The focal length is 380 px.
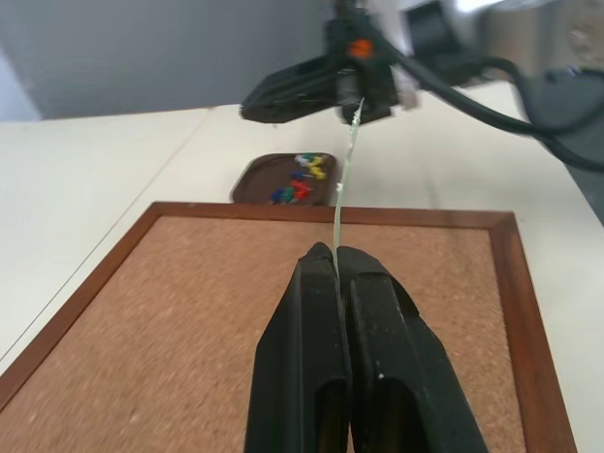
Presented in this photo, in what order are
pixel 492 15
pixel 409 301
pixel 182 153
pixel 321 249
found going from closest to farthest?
pixel 409 301 → pixel 321 249 → pixel 492 15 → pixel 182 153

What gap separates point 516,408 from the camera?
166 mm

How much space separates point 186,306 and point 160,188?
18.0 cm

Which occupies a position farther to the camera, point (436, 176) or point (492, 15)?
point (436, 176)

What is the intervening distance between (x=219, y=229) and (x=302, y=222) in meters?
0.066

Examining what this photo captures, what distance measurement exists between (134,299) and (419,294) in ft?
0.603

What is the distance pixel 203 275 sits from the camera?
0.262 meters

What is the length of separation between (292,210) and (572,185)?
0.212 m

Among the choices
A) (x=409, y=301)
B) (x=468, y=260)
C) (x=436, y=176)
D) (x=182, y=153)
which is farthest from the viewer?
(x=182, y=153)

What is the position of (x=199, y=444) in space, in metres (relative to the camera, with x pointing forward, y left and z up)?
(0.175, 0.047, -0.101)

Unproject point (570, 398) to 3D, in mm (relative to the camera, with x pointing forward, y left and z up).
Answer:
(168, -120, -77)

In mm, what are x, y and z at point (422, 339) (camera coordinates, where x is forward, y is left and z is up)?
(63, -20, -19)

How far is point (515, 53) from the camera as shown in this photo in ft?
0.661

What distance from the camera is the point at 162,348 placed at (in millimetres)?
219

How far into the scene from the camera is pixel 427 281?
0.228m

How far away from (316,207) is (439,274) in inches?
4.27

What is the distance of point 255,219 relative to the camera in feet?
0.995

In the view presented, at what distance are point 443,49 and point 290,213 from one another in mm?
154

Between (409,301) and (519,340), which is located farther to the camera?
(519,340)

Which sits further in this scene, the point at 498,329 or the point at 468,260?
the point at 468,260

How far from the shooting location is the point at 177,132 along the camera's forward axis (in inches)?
19.58

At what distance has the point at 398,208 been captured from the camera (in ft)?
0.955

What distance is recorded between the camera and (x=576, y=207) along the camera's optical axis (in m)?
0.263
